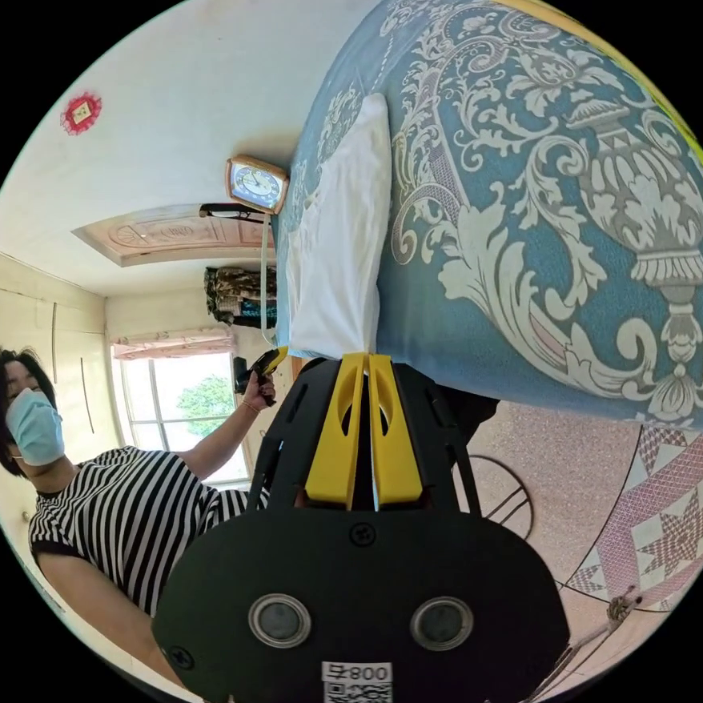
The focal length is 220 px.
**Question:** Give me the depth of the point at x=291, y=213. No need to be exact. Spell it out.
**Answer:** ninety-three centimetres

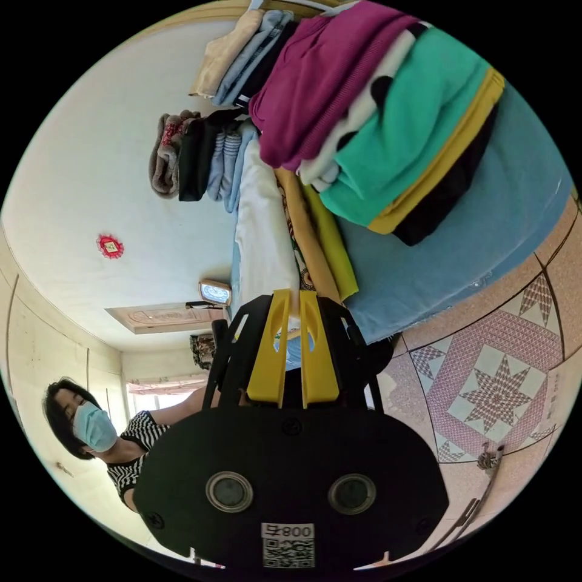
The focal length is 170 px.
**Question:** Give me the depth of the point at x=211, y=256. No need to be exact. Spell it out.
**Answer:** one hundred forty-eight centimetres

